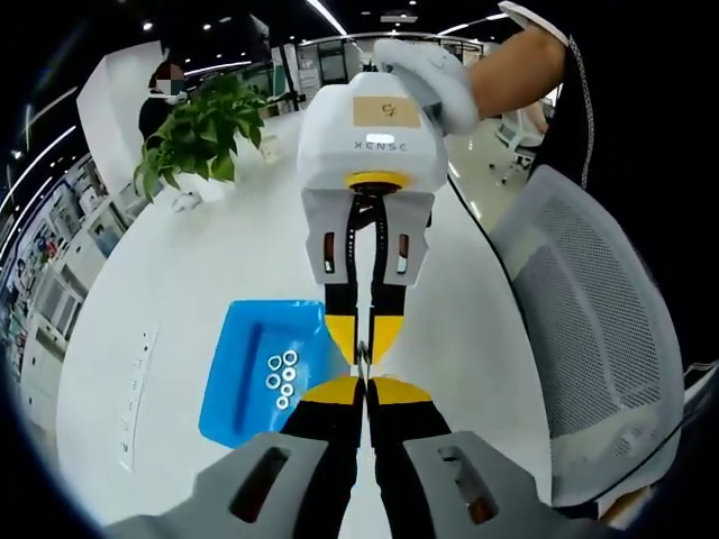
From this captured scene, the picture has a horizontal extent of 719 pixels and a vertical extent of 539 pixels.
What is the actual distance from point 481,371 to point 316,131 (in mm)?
268

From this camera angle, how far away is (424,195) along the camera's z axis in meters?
0.141

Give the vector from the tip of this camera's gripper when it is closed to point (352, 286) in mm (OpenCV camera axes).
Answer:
(-12, -48, 43)

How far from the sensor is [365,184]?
0.298 ft

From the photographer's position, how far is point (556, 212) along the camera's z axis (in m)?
0.246

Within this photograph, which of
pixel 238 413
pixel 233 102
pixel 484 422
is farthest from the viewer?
pixel 233 102

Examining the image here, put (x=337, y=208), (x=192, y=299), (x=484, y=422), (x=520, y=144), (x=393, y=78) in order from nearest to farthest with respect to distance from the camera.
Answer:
(x=393, y=78) < (x=337, y=208) < (x=484, y=422) < (x=192, y=299) < (x=520, y=144)

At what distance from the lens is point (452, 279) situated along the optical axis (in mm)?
314

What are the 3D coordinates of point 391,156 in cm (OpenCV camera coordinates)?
(1.0, -4.0, 7.7)

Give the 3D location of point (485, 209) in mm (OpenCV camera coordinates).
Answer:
(909, -460, 1572)

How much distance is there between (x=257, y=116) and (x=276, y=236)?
1.020 ft

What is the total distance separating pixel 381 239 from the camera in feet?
0.523

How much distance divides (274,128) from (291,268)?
108.4 centimetres

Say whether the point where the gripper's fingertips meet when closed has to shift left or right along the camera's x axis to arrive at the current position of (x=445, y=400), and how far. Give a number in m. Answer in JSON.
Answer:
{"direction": "right", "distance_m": 0.081}

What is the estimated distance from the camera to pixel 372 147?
0.075 meters

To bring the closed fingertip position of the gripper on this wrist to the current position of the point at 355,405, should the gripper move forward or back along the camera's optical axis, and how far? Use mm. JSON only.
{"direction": "back", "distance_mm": 33}

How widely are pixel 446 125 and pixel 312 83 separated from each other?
6.372m

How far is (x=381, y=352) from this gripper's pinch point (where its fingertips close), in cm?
5.2

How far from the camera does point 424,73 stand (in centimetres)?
7.1

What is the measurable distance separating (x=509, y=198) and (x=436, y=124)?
2.029 m

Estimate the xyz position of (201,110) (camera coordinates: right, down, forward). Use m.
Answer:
(-0.388, -0.383, 0.367)

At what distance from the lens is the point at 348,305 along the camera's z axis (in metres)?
0.159

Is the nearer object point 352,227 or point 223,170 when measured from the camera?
point 352,227

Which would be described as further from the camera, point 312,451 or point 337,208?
point 337,208

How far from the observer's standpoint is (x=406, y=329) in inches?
10.75

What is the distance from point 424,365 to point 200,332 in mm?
315
